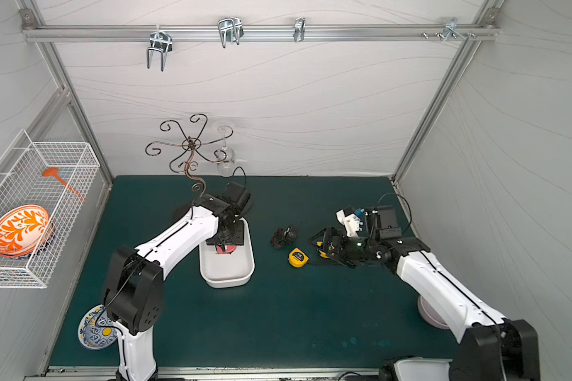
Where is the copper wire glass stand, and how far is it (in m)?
(193, 146), 0.883 m
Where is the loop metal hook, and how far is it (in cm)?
(231, 30), 77.9 cm
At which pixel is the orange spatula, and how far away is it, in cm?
(52, 171), 79.3 cm
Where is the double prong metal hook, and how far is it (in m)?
(160, 40), 0.795 m
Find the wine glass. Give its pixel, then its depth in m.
(226, 159), 0.971 m
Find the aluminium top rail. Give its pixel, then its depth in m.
(146, 32), 0.795 m
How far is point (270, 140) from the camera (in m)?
1.140
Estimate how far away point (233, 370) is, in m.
0.813
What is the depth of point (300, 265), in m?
0.974
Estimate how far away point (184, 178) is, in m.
0.946
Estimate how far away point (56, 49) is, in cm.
86.6
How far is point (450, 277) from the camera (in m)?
0.523
